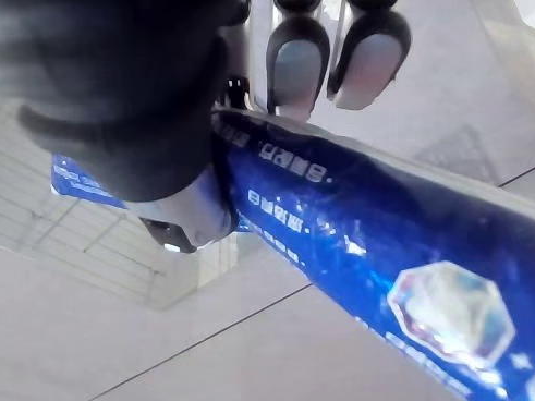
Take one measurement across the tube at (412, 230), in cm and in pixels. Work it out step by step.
Physical span ≈ 4.2 cm
Opposite edges: (377, 334), (434, 168)
Span in the image = √((434 − 377)² + (334 − 168)²) = 176 px
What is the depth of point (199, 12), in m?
0.056
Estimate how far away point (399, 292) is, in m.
0.068
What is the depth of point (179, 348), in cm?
63.4
